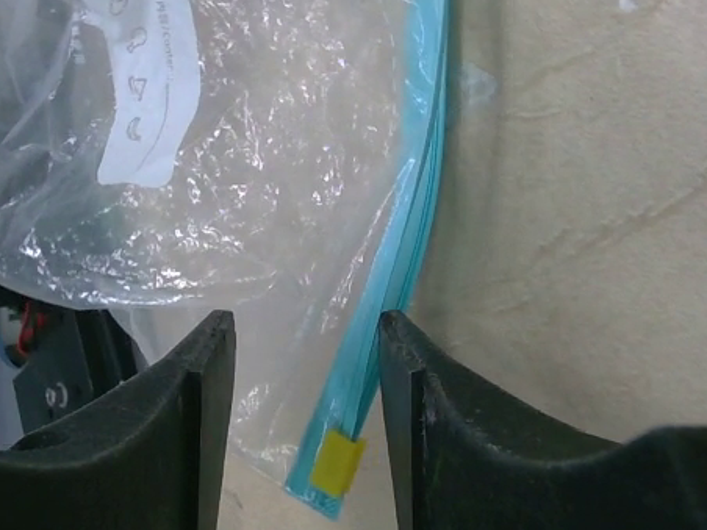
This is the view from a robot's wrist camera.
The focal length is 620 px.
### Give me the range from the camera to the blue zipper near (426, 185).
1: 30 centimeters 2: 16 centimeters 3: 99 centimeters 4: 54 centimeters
2: 16 centimeters

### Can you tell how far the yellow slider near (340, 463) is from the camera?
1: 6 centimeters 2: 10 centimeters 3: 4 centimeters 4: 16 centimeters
4: 16 centimeters

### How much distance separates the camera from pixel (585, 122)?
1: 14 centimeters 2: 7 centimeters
1: 14 centimeters

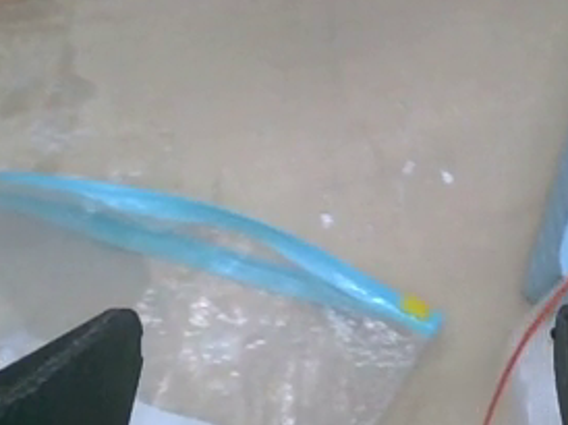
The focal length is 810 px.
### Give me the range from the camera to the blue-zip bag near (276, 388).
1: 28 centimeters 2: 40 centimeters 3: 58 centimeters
2: 40 centimeters

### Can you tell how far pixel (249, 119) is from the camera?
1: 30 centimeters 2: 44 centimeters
2: 44 centimeters

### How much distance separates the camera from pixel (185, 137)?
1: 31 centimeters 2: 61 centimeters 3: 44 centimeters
3: 44 centimeters

